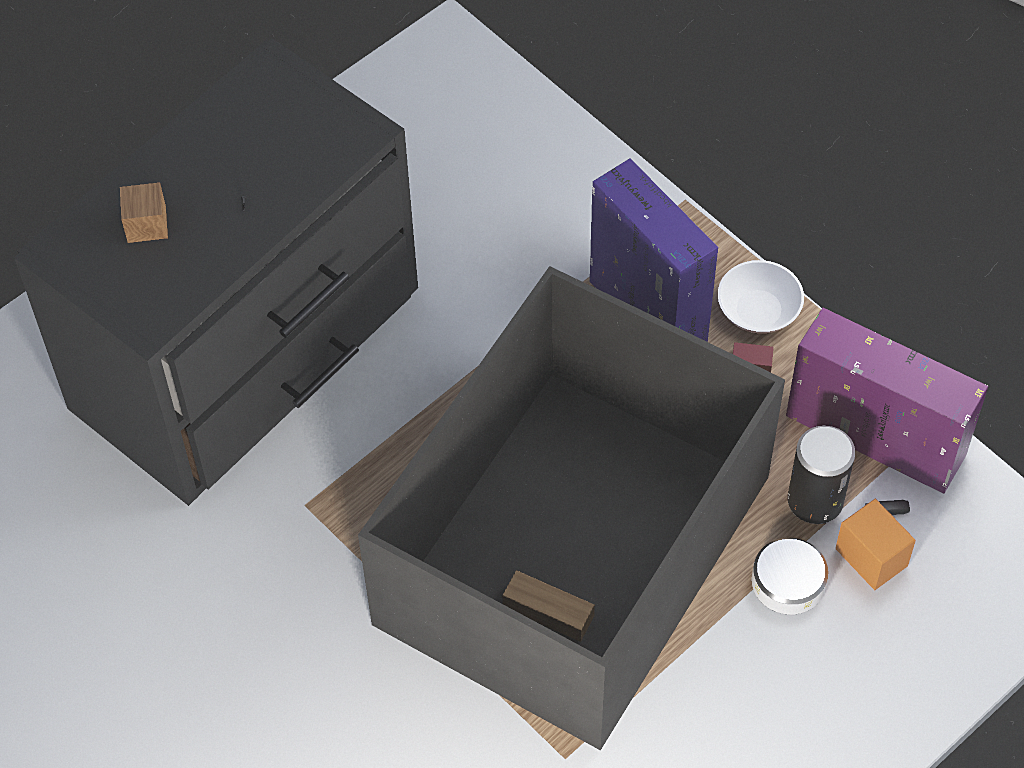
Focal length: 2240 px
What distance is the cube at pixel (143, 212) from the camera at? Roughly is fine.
8 ft, roughly.
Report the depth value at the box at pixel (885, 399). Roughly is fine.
It's roughly 8 ft from the lens.
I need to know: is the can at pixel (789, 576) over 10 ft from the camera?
No
